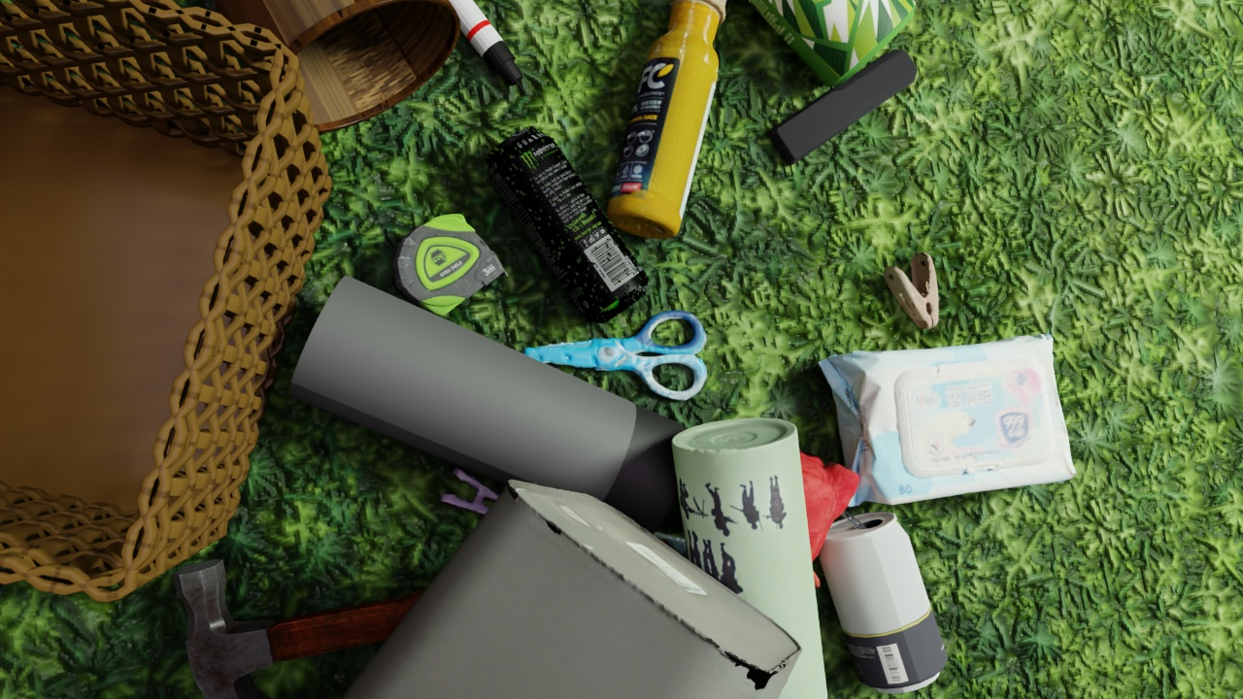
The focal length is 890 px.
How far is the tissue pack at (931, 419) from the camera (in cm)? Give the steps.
Edges: (839, 433), (1061, 402)
Physical span parallel to the image plane ~ 16.5 cm
Span in pixels = sqrt((1061 - 839)**2 + (433 - 402)**2) = 224 px
Depth = focal length * physical span / span in pixels = 890 * 16.5 / 224 = 65.6 cm
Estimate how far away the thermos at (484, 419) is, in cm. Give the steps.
Edges: (310, 331), (676, 488)
Physical span parallel to the image plane ~ 25.7 cm
Span in pixels = sqrt((676 - 310)**2 + (488 - 331)**2) = 398 px
Depth = focal length * physical span / span in pixels = 890 * 25.7 / 398 = 57.5 cm
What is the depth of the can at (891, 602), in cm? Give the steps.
Edges: (848, 514), (906, 692)
Physical span parallel to the image plane ~ 13.4 cm
Span in pixels = sqrt((906 - 848)**2 + (692 - 514)**2) = 187 px
Depth = focal length * physical span / span in pixels = 890 * 13.4 / 187 = 63.8 cm
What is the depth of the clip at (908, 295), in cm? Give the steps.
Edges: (920, 252), (921, 328)
Physical span parallel to the image plane ~ 5.8 cm
Span in pixels = sqrt((921 - 920)**2 + (328 - 252)**2) = 76 px
Depth = focal length * physical span / span in pixels = 890 * 5.8 / 76 = 67.9 cm
